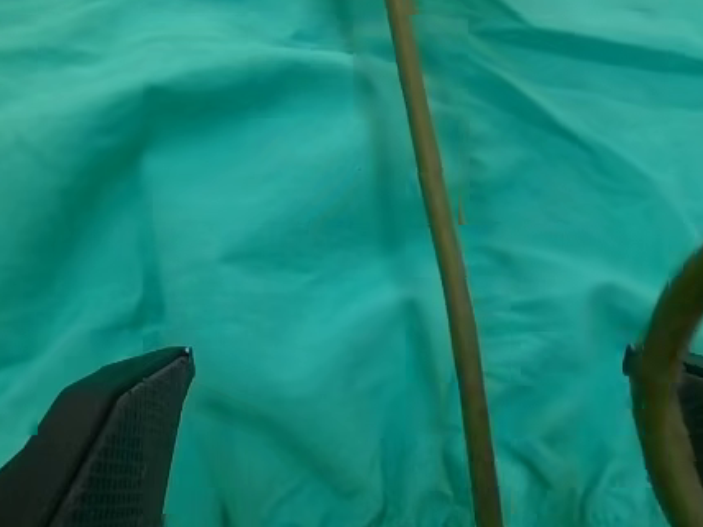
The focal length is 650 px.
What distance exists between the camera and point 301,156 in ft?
0.518

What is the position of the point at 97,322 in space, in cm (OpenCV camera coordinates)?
(-5.5, 1.3, 14.1)

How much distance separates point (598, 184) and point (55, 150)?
0.135 m

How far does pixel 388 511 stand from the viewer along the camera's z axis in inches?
5.49

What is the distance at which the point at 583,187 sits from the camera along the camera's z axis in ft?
0.573

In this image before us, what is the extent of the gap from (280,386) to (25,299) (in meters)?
0.059

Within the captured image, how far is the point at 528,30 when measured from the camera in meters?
0.189

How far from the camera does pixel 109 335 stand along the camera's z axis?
14.1cm

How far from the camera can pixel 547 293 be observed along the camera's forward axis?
0.158m

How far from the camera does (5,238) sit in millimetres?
140

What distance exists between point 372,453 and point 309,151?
2.85 inches

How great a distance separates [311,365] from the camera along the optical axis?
0.140 metres

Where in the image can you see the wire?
(444,238)

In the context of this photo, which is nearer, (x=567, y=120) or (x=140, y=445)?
(x=140, y=445)

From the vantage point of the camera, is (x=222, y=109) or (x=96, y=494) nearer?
(x=96, y=494)

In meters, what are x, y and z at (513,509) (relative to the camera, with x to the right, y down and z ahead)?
(0.037, 0.057, 0.146)

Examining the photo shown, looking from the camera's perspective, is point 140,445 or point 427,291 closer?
point 140,445

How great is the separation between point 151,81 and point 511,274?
0.096 meters
